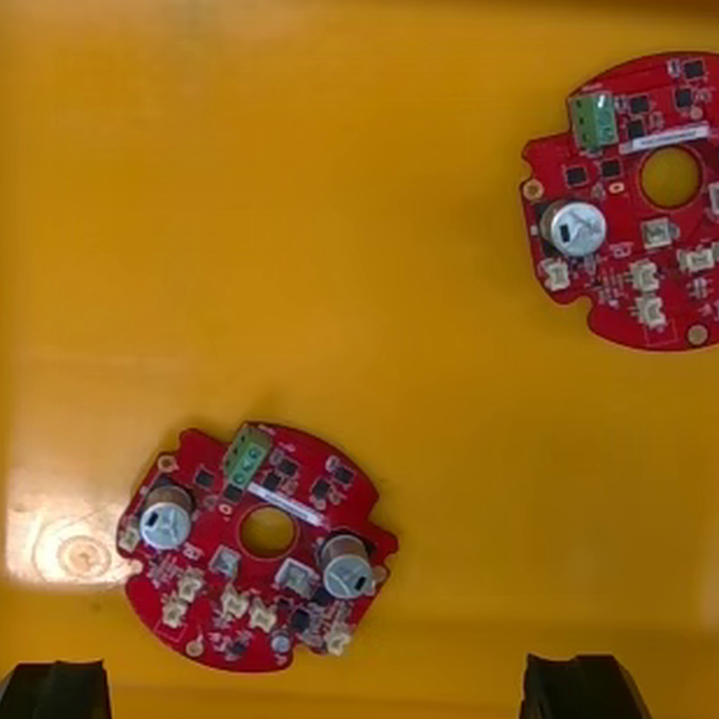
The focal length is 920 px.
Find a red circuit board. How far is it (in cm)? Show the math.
Location: (210, 596)
Edge pixels: (143, 484), (364, 613)
Span in pixels = sqrt((364 - 143)^2 + (613 - 484)^2) = 256 px
Real span: about 9.0 cm
Distance = focal length * real span / span in pixels = 920 * 9.0 / 256 = 32.3 cm
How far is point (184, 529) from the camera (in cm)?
29.9
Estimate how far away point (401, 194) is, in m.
0.285
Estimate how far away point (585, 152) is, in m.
0.276
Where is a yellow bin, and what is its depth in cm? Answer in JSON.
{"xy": [40, 168], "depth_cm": 28.3}
